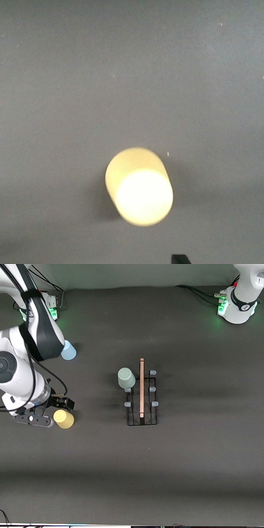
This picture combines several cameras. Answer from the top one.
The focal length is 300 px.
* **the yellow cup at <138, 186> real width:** 6.2 cm.
